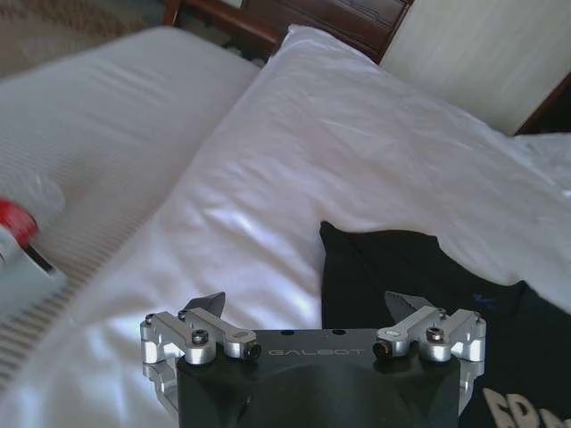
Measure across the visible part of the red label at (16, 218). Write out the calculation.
Real span: about 2.9 cm
Endpoints: (6, 228), (25, 210)
Span in the image = sqrt((25 - 6)^2 + (228 - 210)^2) = 26 px
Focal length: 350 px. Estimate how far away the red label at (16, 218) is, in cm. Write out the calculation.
Depth = focal length * real span / span in the image = 350 * 2.9 / 26 = 39.0 cm
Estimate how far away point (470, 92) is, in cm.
317.4
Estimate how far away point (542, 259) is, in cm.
64.8
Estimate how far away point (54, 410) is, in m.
0.217
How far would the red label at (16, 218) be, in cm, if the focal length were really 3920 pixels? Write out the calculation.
Depth = focal length * real span / span in the image = 3920 * 2.9 / 26 = 437.2 cm
